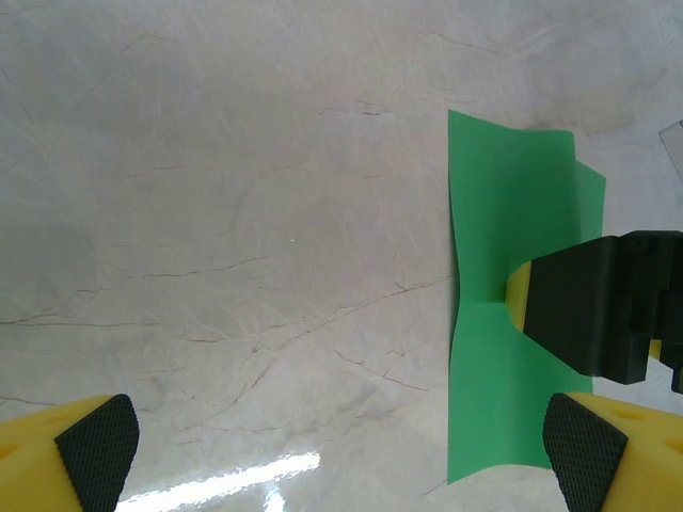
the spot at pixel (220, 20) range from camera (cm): 14
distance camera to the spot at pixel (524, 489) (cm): 25
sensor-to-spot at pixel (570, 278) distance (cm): 19
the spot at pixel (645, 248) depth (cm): 17
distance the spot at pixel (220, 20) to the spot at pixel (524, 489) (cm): 29
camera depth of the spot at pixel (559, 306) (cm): 19
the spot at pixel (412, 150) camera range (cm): 20
